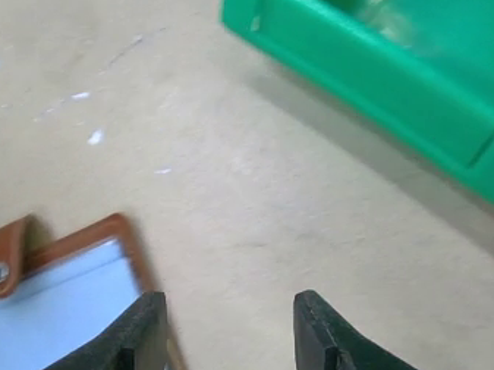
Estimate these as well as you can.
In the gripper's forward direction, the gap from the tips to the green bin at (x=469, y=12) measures 12 cm.
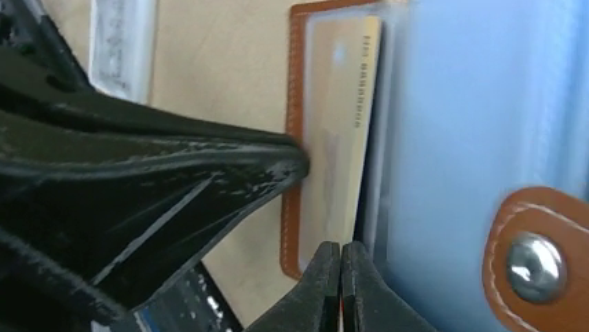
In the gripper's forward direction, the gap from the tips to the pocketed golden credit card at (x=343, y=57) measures 5 cm.
